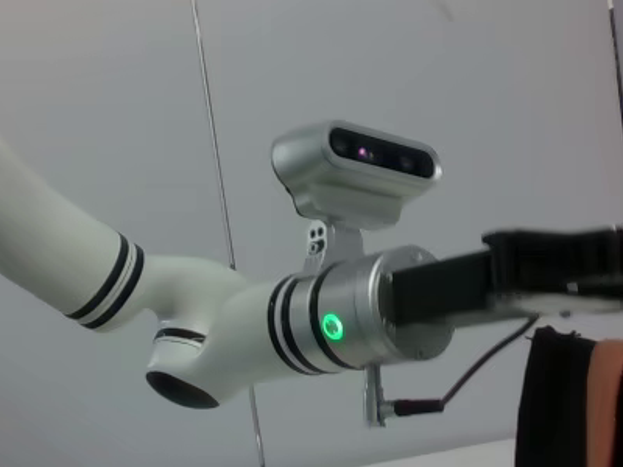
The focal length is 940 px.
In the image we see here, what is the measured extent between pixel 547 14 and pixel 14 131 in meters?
0.54

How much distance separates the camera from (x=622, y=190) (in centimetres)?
99.6

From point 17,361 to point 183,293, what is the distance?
15.31 inches

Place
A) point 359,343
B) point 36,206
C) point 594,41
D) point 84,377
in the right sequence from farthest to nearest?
point 594,41, point 84,377, point 36,206, point 359,343

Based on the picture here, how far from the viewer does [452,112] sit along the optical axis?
37.72 inches

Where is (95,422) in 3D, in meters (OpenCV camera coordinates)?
(-0.207, 0.182, 0.893)

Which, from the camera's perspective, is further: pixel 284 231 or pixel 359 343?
pixel 284 231

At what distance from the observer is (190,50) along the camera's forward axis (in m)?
0.90

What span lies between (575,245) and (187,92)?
1.952ft

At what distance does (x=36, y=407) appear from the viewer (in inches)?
34.68

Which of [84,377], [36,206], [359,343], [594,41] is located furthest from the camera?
[594,41]

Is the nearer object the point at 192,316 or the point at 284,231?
the point at 192,316

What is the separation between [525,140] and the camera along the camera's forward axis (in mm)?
974

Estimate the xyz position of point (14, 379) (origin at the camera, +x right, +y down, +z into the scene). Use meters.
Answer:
(-0.281, 0.138, 0.876)

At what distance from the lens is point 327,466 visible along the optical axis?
939mm

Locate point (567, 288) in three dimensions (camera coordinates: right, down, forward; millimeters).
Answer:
(98, 21, 368)

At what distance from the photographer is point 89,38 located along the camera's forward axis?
34.80 inches

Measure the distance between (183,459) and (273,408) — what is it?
0.334ft

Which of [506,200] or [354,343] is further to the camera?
[506,200]

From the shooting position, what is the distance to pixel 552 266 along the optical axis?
369 millimetres

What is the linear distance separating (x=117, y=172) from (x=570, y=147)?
457mm

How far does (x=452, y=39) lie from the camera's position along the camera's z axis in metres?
0.96

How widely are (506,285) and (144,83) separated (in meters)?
0.60
